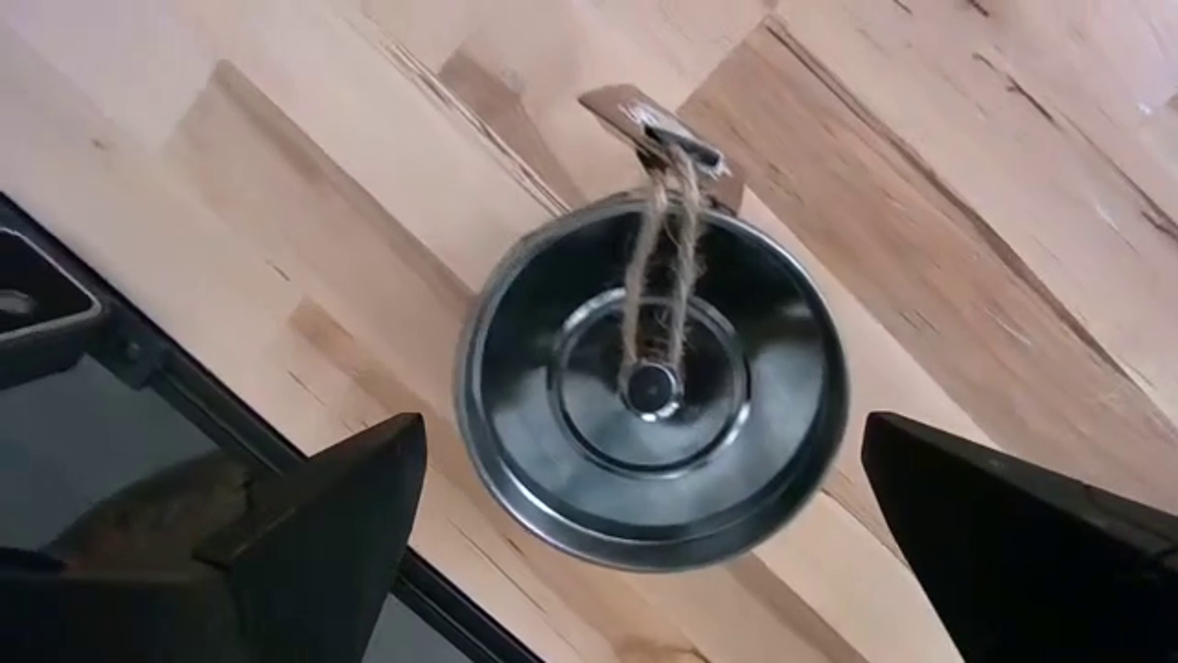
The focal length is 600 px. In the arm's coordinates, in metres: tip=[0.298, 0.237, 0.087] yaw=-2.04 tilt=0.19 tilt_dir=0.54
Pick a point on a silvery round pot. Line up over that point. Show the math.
Silvery round pot: pixel (654, 385)
Where the gripper would land: (662, 416)
Offset right in the picture ≈ -0.001 m
Offset up in the picture ≈ 0.007 m
Picture right, in the arm's axes = (cos(yaw), sin(yaw)) = (cos(-2.04), sin(-2.04)) = (-0.452, -0.892)
Picture up, in the arm's axes = (-sin(yaw), cos(yaw)) = (0.892, -0.452)
Move = offset right × picture right + offset up × picture up = -0.001 × (-0.452, -0.892) + 0.007 × (0.892, -0.452) = (0.007, -0.002) m
Goal = tip + move = (0.298, 0.237) + (0.007, -0.002) = (0.305, 0.235) m
Length of the move = √(0.007² + (-0.002)²) = 0.007 m
Lined up already (within 0.02 m)? 0.007 < 0.02, so yes
